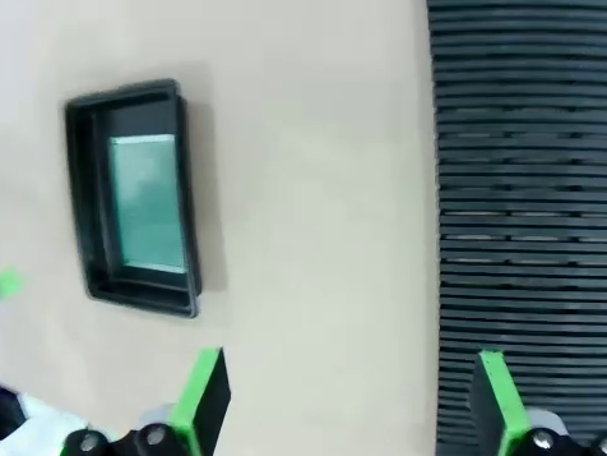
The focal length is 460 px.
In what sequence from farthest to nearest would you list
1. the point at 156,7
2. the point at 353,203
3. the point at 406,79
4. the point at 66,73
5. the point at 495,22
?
the point at 66,73, the point at 156,7, the point at 353,203, the point at 406,79, the point at 495,22

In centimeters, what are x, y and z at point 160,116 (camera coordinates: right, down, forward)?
(-12.2, -9.3, 36.6)

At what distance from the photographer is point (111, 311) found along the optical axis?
44.8 cm

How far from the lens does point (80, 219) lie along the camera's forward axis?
391 mm

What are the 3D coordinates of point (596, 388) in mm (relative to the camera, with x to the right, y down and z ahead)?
(200, 112, 255)

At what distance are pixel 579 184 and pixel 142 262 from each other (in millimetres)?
366

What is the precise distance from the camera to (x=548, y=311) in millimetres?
261

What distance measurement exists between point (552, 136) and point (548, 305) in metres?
0.11

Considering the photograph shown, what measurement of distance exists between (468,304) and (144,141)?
0.29 m

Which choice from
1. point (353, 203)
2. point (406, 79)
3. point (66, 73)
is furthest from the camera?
point (66, 73)

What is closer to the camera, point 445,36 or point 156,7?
point 445,36

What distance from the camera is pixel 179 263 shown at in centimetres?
39.4

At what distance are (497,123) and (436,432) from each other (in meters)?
0.22

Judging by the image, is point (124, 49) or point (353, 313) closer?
point (353, 313)

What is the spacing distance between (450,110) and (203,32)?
0.665 ft

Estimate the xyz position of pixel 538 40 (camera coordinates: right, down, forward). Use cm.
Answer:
(13.7, -11.2, 22.8)

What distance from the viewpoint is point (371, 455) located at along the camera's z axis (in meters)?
0.36

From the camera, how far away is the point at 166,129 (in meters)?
0.37

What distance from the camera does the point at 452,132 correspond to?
0.862 feet

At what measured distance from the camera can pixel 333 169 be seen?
0.32 m

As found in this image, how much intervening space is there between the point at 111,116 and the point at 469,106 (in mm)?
307

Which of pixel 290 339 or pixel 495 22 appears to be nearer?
pixel 495 22

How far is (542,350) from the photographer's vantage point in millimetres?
266
